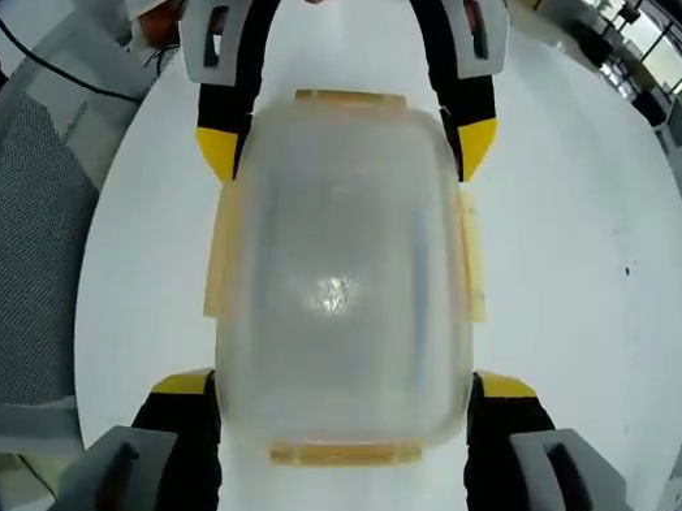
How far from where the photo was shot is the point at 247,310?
0.112 meters

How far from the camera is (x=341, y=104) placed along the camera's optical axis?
0.140 meters

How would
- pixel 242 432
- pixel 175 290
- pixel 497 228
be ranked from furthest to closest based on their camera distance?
pixel 497 228, pixel 175 290, pixel 242 432

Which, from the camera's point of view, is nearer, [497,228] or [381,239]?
[381,239]

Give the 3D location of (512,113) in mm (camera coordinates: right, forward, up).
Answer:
(193, 237, 159)

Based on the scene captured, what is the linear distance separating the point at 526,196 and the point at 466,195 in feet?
0.231

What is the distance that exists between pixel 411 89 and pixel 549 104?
223 millimetres

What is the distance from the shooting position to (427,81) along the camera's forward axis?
238 millimetres

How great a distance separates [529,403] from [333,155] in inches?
5.31

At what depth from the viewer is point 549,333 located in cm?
17.5

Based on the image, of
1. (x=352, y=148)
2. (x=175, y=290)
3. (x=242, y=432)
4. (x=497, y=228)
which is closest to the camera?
(x=242, y=432)

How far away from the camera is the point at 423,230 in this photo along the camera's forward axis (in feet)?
0.404

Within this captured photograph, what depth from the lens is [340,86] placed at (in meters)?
0.227

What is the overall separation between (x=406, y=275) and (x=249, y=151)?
0.099 metres

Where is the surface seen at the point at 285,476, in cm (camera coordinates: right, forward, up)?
(-3.7, 14.1, -15.1)

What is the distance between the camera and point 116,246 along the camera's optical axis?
0.582 feet

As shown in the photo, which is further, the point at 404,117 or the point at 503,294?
the point at 503,294

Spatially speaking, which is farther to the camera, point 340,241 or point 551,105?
point 551,105

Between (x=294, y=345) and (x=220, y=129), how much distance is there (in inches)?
3.79

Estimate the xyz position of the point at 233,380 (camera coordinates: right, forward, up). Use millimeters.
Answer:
(-46, 103, -54)

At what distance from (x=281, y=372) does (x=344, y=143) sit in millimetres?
112

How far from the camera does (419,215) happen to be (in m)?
0.125

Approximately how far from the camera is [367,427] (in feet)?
0.325
